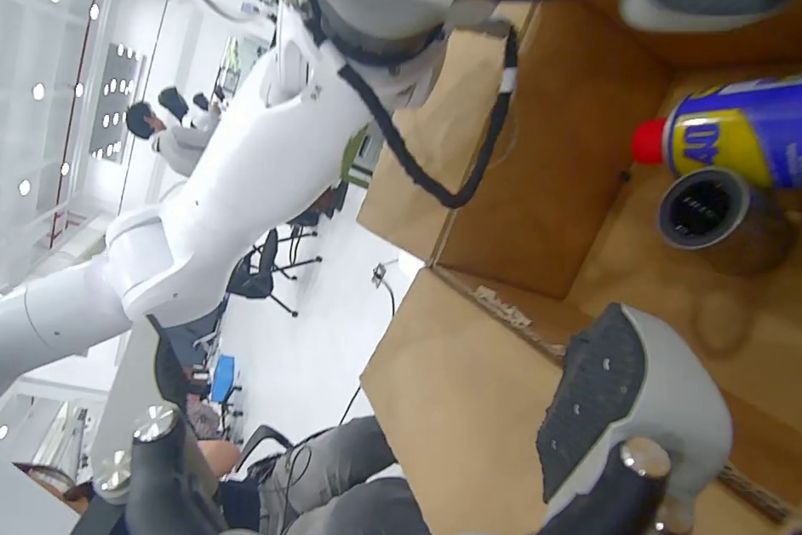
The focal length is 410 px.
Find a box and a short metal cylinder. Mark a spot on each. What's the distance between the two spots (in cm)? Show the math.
Box: pixel (495, 295), depth ≈ 27.7 cm
Short metal cylinder: pixel (712, 210), depth ≈ 23.7 cm
Difference in the image plane ≈ 13.5 cm
Depth difference = 27.7 - 23.7 = 4.0 cm
Distance = √(difference in the image plane² + depth difference²) = √(13.5² + 4.0²) = 14.1 cm
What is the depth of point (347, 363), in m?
2.35
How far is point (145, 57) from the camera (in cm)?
546.9
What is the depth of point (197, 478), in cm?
8.1
